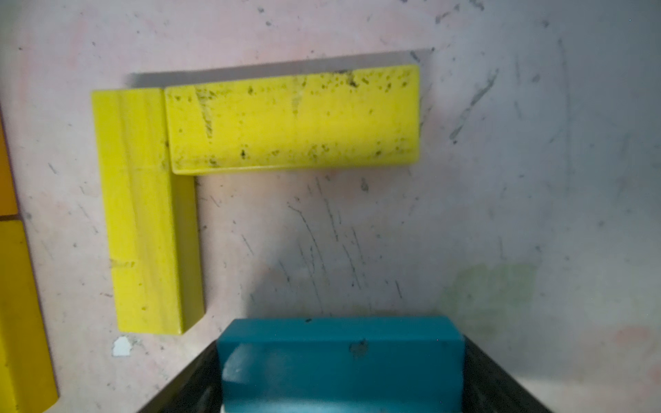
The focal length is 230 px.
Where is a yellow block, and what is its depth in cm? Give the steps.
Pixel: (336, 119)
Edges: (169, 131), (418, 113)
Apparent span = √((418 - 169)² + (131 - 113)²) = 250 px
Actual span ≈ 9.1 cm
Distance from the camera = focal length × actual span / apparent span = 230 × 9.1 / 250 = 8.4 cm
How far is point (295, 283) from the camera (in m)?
0.105
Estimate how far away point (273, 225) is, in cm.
10.3
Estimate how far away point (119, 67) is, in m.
0.102
